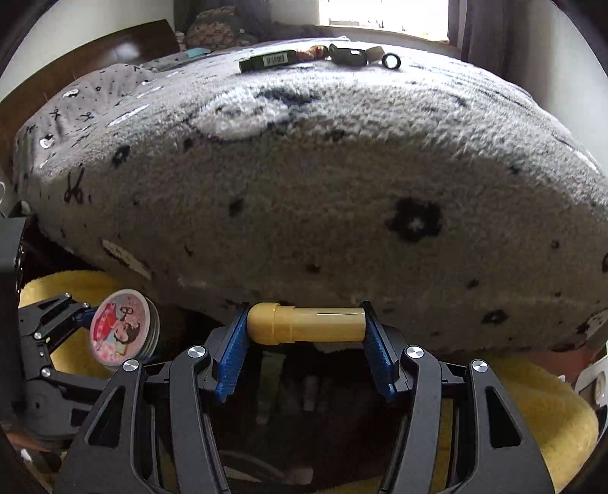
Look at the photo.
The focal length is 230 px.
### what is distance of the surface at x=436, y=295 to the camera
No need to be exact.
135 mm

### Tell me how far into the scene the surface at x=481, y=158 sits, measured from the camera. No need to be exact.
94 mm

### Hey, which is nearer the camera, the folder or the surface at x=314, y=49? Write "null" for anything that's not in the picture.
null

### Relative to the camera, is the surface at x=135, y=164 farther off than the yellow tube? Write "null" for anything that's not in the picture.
Yes

